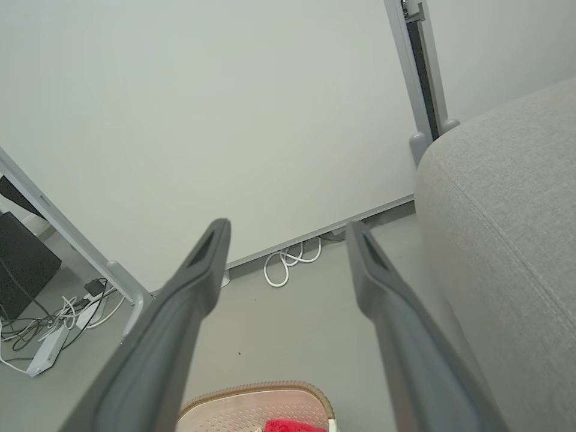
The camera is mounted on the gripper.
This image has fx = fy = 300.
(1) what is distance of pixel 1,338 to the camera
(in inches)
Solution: 56.6 in.
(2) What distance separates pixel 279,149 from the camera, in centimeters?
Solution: 72.6 cm.
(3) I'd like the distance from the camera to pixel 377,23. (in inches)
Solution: 22.9 in.
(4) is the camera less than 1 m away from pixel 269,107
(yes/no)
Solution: Yes.
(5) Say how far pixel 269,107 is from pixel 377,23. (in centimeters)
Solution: 28.1 cm.
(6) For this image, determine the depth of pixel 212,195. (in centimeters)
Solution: 79.5 cm.
